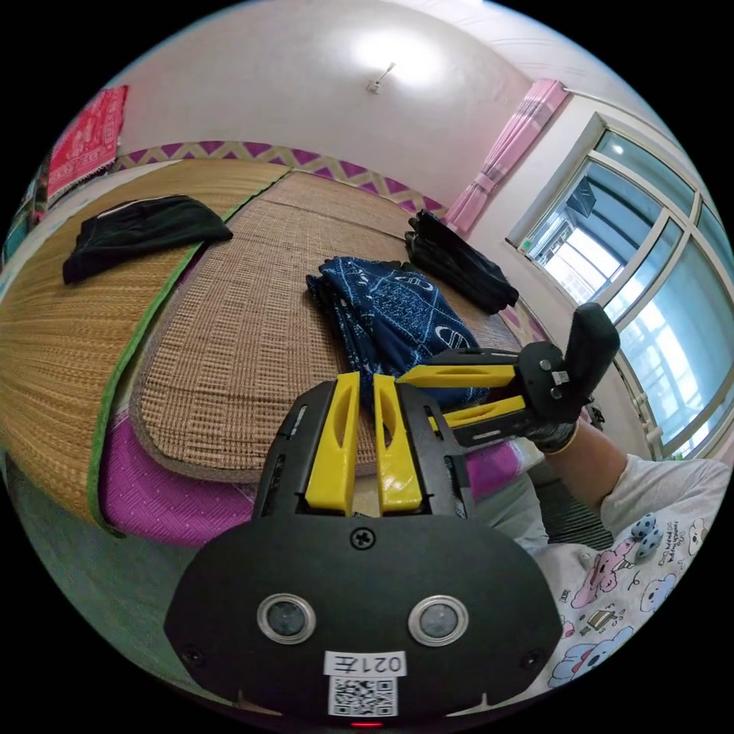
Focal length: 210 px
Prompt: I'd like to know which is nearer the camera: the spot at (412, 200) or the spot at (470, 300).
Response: The spot at (470, 300) is closer to the camera.

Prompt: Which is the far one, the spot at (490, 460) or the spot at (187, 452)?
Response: The spot at (490, 460) is more distant.

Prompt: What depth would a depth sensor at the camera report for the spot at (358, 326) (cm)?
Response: Somewhere near 33.1 cm.

